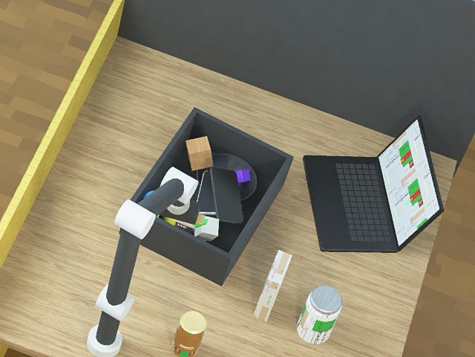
- What's the depth of the jar at pixel (319, 314) in this frame? Roughly is fine.
- 4.2 m.
- Are the camera and the phone at pixel (226, 195) separated by more than 10 m?
- No
- What's the z-distance of the box at pixel (272, 285) from the camera? Roughly is fine.
- Roughly 4.2 m.
- I want to know how far point (162, 230) is from the camera. Roughly is fine.
- Estimated at 4.3 m.
- how far away is the can at pixel (189, 334) from the camera in this shot
Roughly is fine.
- The camera is 4.1 m from the can at pixel (189, 334).
